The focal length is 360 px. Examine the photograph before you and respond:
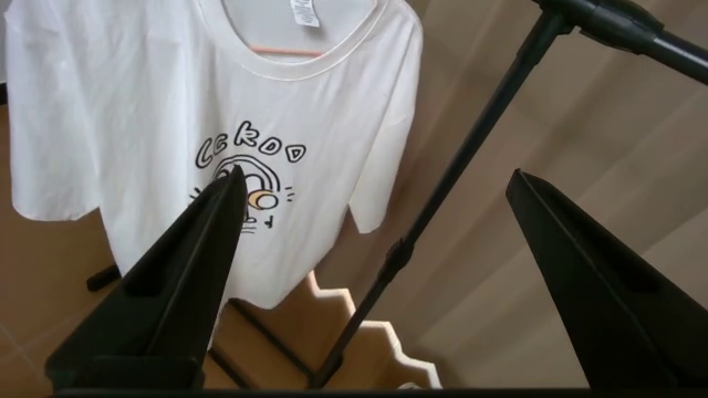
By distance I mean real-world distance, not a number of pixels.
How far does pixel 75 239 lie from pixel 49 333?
0.32m

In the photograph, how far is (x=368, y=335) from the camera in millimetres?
1249

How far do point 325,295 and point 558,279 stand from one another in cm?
123.7

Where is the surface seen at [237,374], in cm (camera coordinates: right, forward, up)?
(-34.9, 107.5, -52.6)

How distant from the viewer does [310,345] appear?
1.17 meters

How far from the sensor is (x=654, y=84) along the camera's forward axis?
547mm

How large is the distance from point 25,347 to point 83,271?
244 millimetres

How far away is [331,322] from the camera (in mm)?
1237

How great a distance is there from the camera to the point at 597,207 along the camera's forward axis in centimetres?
71.2

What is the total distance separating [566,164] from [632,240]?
0.21m

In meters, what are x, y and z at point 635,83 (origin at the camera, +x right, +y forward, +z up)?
(0.454, 0.558, 0.190)

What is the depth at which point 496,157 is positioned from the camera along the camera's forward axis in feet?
2.54

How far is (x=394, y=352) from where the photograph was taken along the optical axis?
1.23m

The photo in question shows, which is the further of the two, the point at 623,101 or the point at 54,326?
the point at 54,326

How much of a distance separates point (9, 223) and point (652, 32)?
1.63 metres

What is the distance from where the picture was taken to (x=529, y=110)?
67.2cm

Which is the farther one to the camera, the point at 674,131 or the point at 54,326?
the point at 54,326

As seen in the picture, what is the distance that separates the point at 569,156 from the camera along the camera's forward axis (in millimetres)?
682

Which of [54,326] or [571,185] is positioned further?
[54,326]

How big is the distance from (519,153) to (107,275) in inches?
47.40

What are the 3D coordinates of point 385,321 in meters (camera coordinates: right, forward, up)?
(0.126, 1.324, -0.446)
